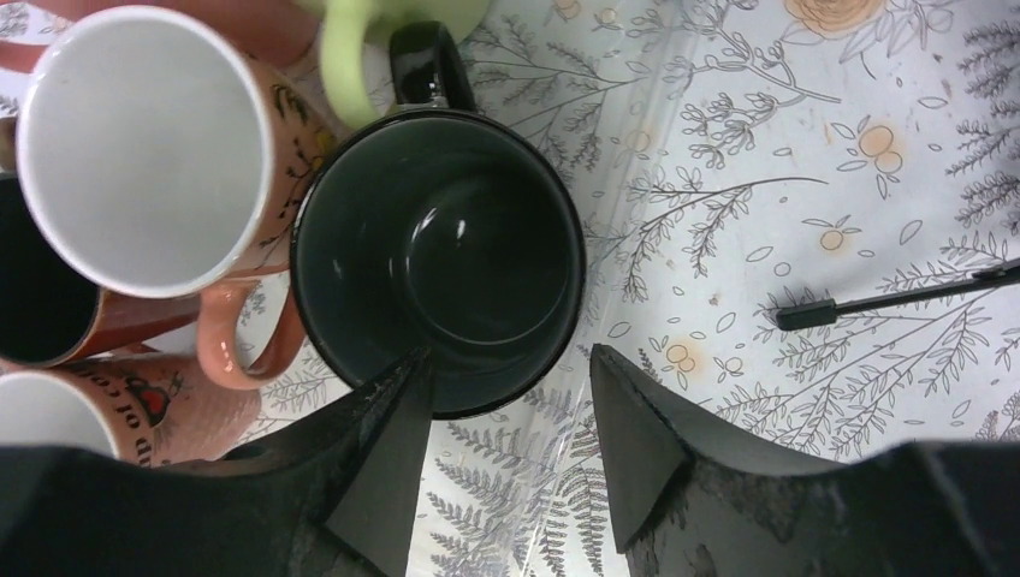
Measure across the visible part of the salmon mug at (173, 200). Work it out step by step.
True size ≈ 8.2 cm
Opposite edges: (104, 287), (276, 71)
Apparent size = sqrt((276 - 104)^2 + (287 - 71)^2) = 276 px
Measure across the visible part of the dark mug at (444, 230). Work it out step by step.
True size ≈ 8.5 cm
Opposite edges: (324, 165), (580, 304)
Apparent size = sqrt((580 - 324)^2 + (304 - 165)^2) = 291 px
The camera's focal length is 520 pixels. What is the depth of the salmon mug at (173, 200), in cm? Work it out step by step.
Depth = focal length * true size / apparent size = 520 * 8.2 / 276 = 15.4 cm
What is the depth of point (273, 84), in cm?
14.7
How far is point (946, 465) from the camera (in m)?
0.033
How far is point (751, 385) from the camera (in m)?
0.224
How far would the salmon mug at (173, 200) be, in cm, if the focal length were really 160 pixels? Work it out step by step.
Depth = focal length * true size / apparent size = 160 * 8.2 / 276 = 4.8 cm
